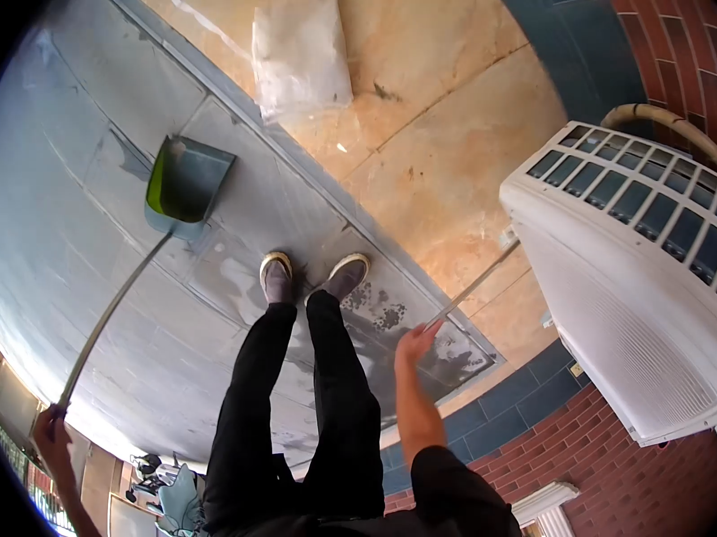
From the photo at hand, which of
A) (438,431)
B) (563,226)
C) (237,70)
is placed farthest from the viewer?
(237,70)

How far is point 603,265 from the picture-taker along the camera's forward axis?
29.7cm

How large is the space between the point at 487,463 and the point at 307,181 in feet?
5.500

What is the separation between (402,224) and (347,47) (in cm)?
55.3

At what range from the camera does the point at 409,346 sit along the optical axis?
2.107 ft

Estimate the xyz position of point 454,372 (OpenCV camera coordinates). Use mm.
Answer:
(512, 575, 1355)

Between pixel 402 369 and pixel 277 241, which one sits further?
pixel 277 241

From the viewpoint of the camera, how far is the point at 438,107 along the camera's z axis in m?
0.644

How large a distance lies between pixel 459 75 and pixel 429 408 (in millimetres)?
840

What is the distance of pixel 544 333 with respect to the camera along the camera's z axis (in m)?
1.280

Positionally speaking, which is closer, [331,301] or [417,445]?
[417,445]

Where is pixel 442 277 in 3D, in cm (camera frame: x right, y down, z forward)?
(30.4, 3.2, 96.2)

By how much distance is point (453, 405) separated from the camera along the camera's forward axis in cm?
153.9

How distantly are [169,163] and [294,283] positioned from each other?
1.869 feet

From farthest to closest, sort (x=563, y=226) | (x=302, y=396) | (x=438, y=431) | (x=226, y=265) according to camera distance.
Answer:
(x=302, y=396), (x=226, y=265), (x=438, y=431), (x=563, y=226)

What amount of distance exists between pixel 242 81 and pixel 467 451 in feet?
6.885

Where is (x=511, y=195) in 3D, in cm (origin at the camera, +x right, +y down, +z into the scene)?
(33.5, -16.1, 52.2)

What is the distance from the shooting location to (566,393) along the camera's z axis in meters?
1.125

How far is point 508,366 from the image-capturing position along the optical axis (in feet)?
4.621

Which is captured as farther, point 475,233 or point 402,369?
point 475,233

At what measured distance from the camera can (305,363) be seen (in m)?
1.151

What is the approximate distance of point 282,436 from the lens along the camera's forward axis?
1562 mm

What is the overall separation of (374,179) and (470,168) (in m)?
0.303
